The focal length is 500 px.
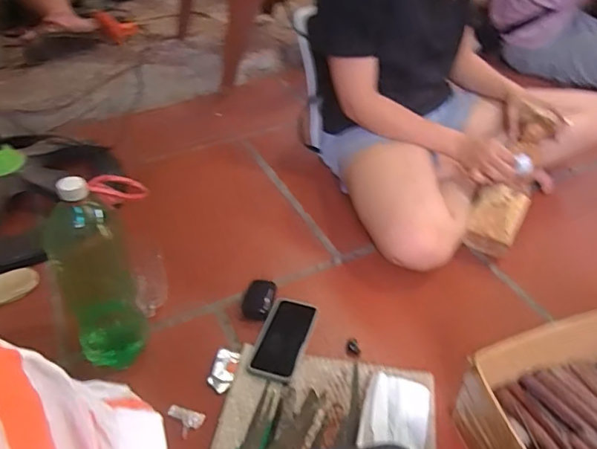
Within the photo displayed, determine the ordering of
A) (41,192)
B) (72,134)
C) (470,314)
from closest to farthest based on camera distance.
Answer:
(470,314) → (41,192) → (72,134)

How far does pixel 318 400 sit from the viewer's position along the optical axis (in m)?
0.753

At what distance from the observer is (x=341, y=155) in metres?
1.089

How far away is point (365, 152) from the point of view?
40.60 inches

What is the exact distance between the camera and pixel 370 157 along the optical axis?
100.9 cm

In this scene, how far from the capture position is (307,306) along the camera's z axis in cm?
87.6

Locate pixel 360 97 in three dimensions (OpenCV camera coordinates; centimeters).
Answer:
(12.6, -25.9, 101.9)

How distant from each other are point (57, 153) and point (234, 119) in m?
0.459

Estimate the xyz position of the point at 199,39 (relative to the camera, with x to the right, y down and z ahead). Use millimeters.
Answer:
(-324, -603, 1635)

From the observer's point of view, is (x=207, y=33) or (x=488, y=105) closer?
(x=488, y=105)

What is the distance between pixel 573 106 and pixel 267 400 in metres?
0.892

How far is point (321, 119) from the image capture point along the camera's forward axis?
1.161 meters

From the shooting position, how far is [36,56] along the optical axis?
1.340 metres

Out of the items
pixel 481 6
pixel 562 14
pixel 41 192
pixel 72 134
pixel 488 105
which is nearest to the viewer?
pixel 41 192

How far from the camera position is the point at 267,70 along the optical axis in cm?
155.8

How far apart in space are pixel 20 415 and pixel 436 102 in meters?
1.061

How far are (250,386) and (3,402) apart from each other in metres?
0.587

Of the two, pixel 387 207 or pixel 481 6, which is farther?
pixel 481 6

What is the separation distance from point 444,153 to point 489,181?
0.122 m

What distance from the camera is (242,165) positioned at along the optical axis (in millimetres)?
1191

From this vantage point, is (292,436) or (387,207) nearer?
(292,436)

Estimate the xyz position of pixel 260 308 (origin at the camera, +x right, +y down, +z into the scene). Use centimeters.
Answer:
(-6.7, 14.6, 87.4)

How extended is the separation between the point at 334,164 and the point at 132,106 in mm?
613
